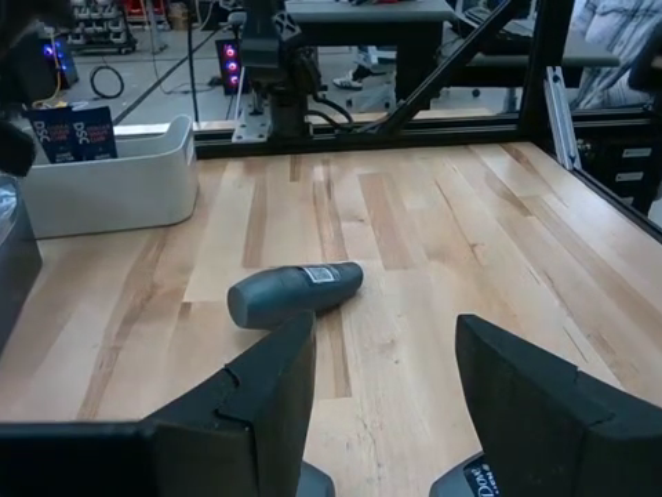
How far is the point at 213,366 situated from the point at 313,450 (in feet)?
0.324

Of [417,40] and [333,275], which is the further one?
[417,40]

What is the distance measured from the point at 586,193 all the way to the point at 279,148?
1.330ft

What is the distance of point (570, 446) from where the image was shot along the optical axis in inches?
2.36

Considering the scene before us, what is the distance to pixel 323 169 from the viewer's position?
1.970 ft

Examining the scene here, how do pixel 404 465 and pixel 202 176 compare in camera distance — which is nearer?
pixel 404 465

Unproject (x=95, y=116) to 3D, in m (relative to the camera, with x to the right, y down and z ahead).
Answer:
(-0.262, -0.147, 0.505)

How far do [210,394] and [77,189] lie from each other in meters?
0.447

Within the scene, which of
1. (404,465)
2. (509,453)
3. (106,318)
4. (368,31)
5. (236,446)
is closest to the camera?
(236,446)

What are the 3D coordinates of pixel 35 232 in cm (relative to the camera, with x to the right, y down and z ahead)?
(-30.2, -1.6, 46.3)

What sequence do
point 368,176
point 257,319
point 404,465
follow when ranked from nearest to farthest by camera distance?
point 404,465 < point 257,319 < point 368,176

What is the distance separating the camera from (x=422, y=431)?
0.261 m

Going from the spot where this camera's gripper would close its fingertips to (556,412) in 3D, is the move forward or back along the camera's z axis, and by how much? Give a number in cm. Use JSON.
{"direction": "back", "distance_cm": 4.6}

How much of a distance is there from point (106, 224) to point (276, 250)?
185 mm

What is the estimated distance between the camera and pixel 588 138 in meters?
0.662

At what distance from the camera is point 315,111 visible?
65.0 cm

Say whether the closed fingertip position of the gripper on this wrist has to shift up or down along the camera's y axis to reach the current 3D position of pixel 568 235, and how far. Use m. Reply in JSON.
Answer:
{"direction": "up", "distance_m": 0.033}

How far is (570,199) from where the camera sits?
1.642 ft

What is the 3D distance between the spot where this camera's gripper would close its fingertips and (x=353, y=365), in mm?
208

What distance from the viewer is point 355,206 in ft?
1.659

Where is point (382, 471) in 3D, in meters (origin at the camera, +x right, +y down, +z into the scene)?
(0.028, 0.122, 0.241)

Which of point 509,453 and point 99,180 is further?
point 99,180

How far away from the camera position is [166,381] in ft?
0.991

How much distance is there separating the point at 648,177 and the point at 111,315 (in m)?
0.783

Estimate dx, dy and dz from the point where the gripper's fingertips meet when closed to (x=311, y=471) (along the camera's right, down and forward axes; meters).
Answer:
(-0.024, 0.093, 0.116)

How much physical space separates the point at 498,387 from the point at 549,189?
507 mm

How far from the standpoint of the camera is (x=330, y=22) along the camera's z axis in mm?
864
